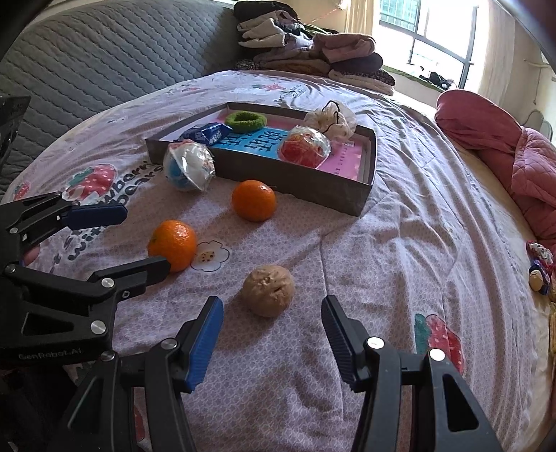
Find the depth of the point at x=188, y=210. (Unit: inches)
7.8
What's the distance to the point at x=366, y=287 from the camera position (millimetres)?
152
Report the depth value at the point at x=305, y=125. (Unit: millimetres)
327
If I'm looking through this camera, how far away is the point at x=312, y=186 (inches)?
8.4
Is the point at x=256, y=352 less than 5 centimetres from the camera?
No.
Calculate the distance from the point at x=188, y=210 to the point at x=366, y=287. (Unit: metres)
0.170
